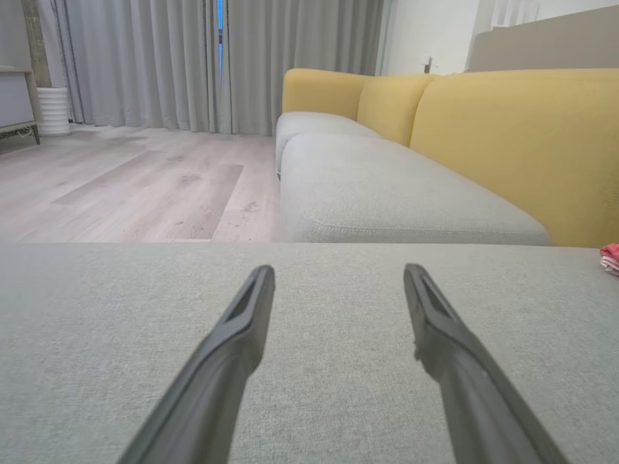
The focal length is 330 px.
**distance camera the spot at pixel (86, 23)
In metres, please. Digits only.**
3.123

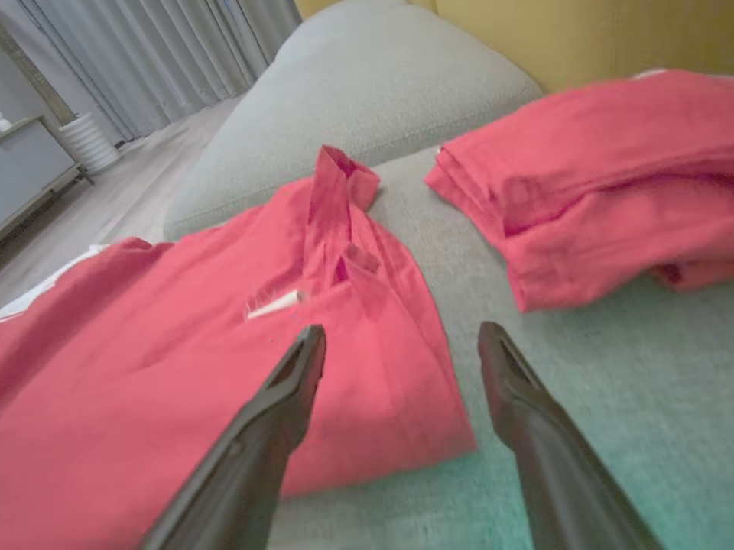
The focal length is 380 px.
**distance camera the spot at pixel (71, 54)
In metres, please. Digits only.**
3.207

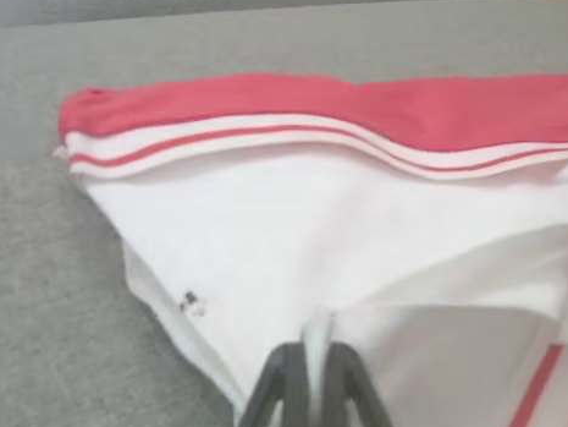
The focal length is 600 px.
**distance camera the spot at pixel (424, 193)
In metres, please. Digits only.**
0.170

